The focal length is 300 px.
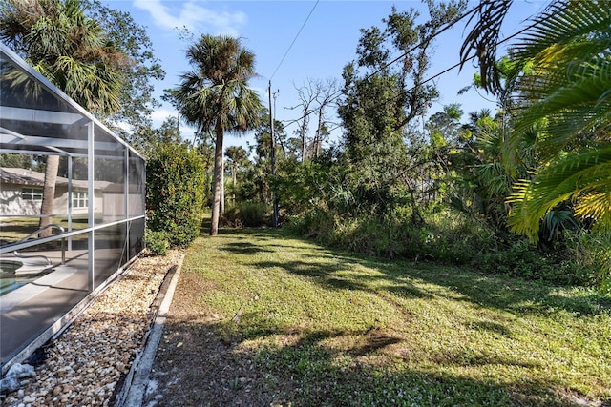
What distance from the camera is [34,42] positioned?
25.0ft

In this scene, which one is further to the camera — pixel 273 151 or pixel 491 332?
pixel 273 151

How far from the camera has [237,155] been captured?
35781 millimetres

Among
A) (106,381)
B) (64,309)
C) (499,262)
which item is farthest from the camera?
(499,262)

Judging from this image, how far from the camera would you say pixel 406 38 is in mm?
15484

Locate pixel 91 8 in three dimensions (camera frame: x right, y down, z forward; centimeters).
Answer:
(-975, -891, 1379)

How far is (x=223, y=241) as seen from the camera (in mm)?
10359

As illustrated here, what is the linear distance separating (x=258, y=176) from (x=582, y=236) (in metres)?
16.6

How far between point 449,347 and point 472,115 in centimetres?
2328

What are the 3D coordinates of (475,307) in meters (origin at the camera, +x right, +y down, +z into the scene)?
(2.34, 1.43, 4.16)

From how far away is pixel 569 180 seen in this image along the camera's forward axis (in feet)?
7.11

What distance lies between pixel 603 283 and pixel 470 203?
371 centimetres

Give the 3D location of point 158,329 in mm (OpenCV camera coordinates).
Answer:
(-1662, 1420, 3414)

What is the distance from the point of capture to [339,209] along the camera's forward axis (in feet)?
35.1

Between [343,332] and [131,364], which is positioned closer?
[131,364]

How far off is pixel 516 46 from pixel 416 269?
195 inches

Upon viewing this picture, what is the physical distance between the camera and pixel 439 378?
2.50 m

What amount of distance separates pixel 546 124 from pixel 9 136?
21.1 feet

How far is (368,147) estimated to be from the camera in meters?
10.5

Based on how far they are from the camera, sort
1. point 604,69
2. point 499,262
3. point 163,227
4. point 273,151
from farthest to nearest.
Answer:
point 273,151 → point 163,227 → point 499,262 → point 604,69

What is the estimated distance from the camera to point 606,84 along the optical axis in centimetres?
169

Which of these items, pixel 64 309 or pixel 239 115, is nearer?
pixel 64 309

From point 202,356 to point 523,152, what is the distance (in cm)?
401
